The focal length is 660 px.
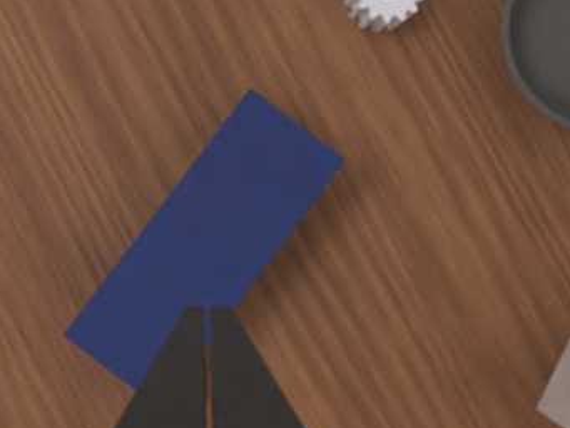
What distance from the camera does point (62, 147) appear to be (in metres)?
0.269

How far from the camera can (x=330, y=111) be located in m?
0.282

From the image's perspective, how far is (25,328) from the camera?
0.272 meters

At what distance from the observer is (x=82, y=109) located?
0.269 m

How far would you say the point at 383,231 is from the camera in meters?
0.288

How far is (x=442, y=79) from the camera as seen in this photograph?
287 millimetres

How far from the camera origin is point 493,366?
296 millimetres

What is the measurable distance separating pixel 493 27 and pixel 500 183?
6.6 cm

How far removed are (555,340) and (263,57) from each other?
0.170m

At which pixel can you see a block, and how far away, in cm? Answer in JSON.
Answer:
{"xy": [206, 236], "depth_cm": 24.6}

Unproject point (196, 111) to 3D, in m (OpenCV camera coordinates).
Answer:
(-0.037, -0.043, 0.275)

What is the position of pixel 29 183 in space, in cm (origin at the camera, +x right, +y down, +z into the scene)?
(-10.8, -1.3, 26.8)

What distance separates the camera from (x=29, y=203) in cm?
26.9
